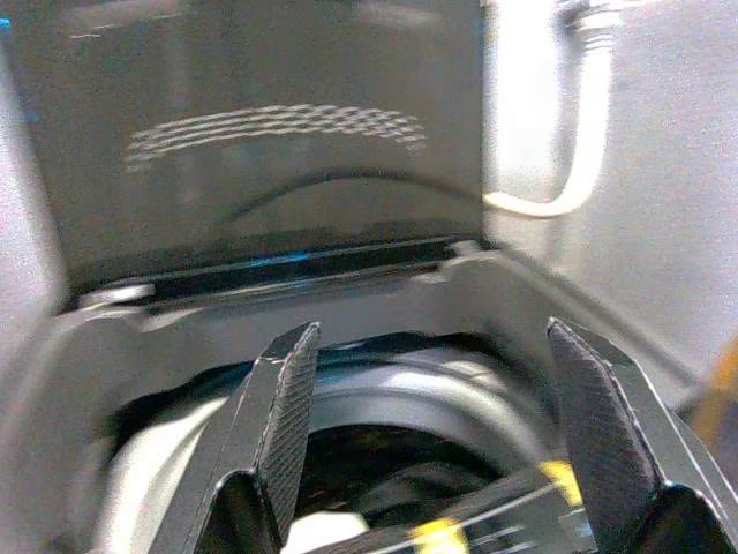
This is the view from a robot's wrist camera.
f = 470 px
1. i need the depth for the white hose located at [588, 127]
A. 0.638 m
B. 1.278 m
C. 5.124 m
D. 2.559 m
A
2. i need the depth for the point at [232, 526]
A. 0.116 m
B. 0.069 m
B
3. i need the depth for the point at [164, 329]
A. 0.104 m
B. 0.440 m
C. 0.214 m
B
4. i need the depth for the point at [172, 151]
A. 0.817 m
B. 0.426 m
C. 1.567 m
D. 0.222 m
B
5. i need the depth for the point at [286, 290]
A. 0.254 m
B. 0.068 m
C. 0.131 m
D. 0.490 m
D
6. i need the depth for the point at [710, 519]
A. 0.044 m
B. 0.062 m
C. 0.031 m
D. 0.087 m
B
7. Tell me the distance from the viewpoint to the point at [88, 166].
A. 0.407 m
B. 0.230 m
A
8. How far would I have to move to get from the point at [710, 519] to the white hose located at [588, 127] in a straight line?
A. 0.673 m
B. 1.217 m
A
